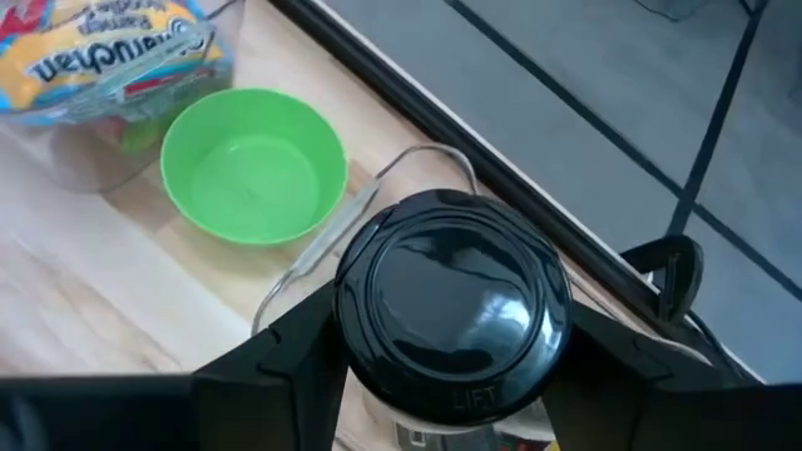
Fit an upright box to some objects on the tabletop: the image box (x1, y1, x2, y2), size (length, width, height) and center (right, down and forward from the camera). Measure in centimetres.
green plastic bowl: [162, 89, 347, 244]; [11.8, 10.3, 4.3]; [-10.3, -4.2, 30.0] cm

